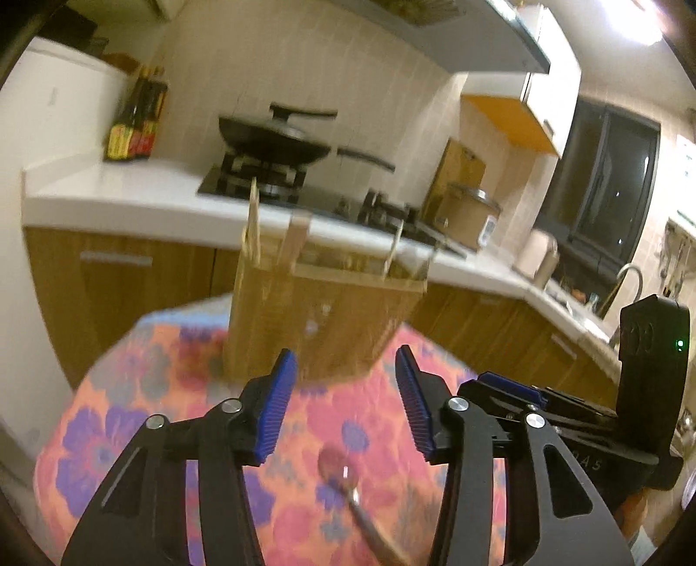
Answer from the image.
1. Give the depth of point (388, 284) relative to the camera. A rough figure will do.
Around 24 centimetres.
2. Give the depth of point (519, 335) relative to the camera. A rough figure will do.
Around 91 centimetres.
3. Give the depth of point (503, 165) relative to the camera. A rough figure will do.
Around 128 centimetres.
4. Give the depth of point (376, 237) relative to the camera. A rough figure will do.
Around 55 centimetres.
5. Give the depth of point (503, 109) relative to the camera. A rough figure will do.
Around 86 centimetres.
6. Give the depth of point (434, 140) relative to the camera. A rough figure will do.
Around 105 centimetres.
